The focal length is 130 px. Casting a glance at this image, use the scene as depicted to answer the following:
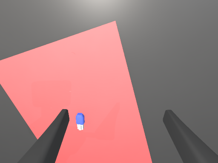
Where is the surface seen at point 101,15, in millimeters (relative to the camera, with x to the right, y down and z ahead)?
(-10, -92, 177)

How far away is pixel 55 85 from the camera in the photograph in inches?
9.26

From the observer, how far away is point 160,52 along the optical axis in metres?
0.185

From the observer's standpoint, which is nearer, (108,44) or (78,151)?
(108,44)

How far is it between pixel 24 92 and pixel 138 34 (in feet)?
0.789

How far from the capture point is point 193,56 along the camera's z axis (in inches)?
7.07

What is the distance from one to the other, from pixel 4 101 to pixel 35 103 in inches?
2.97

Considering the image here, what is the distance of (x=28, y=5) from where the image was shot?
0.187 m

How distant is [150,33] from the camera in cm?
17.6

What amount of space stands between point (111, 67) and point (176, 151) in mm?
218

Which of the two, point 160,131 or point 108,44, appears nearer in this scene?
point 108,44

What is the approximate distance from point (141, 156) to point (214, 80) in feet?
0.679

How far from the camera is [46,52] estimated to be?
0.691 feet

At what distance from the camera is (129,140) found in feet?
0.860

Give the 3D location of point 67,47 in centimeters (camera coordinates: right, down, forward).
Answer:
(-6.5, -5.5, 20.2)

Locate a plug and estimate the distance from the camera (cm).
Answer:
[80,121], 24.6 cm

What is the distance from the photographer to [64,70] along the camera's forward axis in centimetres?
22.0

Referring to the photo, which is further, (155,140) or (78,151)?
(78,151)
